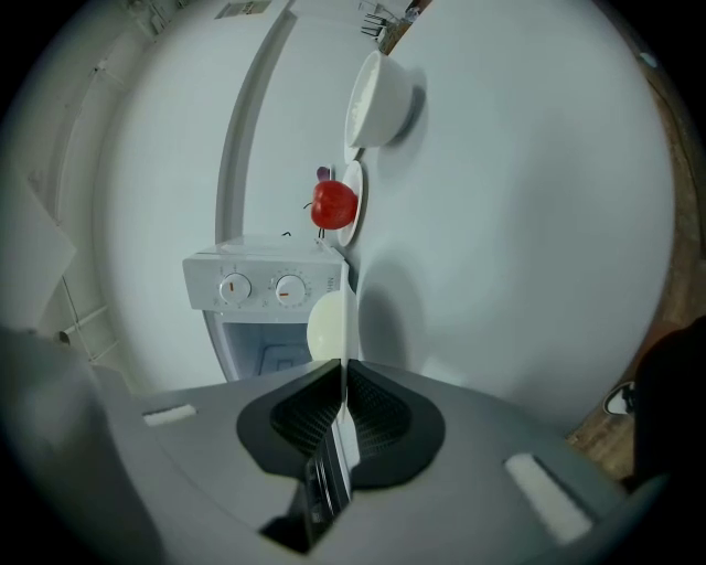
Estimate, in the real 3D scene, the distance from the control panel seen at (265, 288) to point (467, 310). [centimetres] 22.8 cm
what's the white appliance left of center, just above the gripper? A microwave with two dials
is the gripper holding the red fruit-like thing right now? No, it's not.
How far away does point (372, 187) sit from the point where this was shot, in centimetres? 20.7 cm
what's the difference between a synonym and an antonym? A synonym means nearly the same as another word, while an antonym means the opposite.
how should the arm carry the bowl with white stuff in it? Grip it by the rim and keep it level so the contents don't spill.
